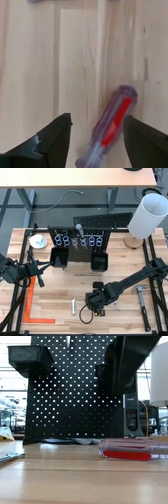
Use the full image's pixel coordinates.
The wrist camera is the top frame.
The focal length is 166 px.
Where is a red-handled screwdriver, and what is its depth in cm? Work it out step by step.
Position in the image: (107, 128)
Edges: (93, 129), (117, 140)
Apparent size = sqrt((117 - 93)^2 + (140 - 129)^2) = 26 px
Real size: about 2.9 cm
Distance from the camera = focal length * real size / apparent size = 166 * 2.9 / 26 = 18.5 cm
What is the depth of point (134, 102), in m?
0.194
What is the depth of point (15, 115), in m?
0.204
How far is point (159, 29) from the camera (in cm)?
19.3
